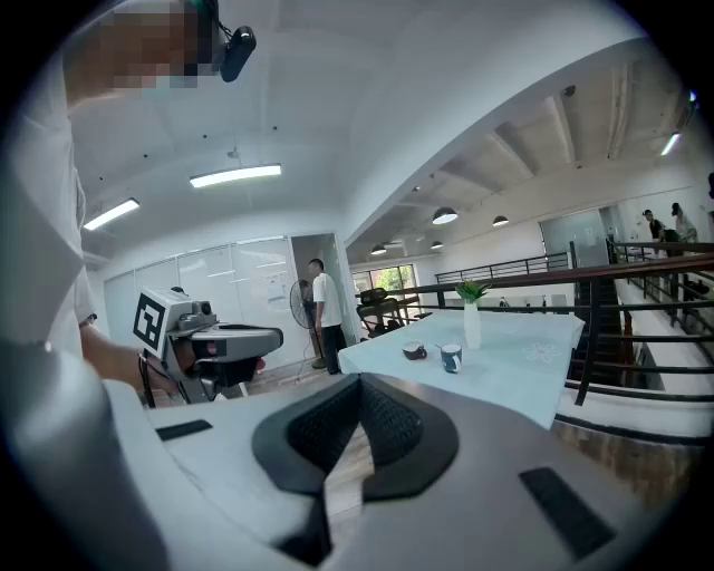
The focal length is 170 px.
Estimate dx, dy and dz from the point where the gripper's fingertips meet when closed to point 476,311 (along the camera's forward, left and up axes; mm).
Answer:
(522, -505, -52)

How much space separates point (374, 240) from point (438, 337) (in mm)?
5246

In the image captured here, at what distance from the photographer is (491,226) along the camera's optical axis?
180.83 inches

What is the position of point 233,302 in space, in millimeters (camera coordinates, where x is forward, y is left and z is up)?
(2517, 2184, -272)

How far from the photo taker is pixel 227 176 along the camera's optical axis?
5.260 ft

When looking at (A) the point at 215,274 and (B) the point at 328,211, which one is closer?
(A) the point at 215,274

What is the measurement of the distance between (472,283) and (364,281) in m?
5.17

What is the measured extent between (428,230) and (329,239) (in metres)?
4.39

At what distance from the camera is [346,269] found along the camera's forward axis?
3421 millimetres

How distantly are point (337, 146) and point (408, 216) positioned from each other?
145.67 inches

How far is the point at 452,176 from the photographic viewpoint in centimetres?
353.0

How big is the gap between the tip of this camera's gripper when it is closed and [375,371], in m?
0.67

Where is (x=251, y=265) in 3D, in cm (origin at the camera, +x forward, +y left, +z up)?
(268.5, 192.5, 37.7)

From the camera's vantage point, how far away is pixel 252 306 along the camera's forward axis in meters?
2.63

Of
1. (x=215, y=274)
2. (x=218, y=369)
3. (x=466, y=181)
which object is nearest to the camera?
(x=218, y=369)

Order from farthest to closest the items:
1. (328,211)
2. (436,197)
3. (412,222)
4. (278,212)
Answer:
(412,222) > (436,197) > (328,211) > (278,212)

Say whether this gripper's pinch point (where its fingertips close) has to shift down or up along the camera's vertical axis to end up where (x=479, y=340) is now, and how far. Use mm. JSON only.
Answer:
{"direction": "down", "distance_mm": 182}

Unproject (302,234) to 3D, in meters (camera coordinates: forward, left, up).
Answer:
(3.054, 1.089, 1.004)

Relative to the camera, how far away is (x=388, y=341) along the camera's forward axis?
1018mm

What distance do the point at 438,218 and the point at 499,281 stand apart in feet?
7.77

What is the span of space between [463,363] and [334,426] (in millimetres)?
703

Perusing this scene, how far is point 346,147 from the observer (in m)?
2.38

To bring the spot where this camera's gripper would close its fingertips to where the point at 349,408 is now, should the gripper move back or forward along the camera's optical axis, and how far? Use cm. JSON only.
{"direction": "back", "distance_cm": 2.0}

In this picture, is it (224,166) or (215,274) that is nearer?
(224,166)

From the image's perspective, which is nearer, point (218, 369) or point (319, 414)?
point (319, 414)

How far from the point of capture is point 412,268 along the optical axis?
21.205 feet

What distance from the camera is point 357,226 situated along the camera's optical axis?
9.194ft
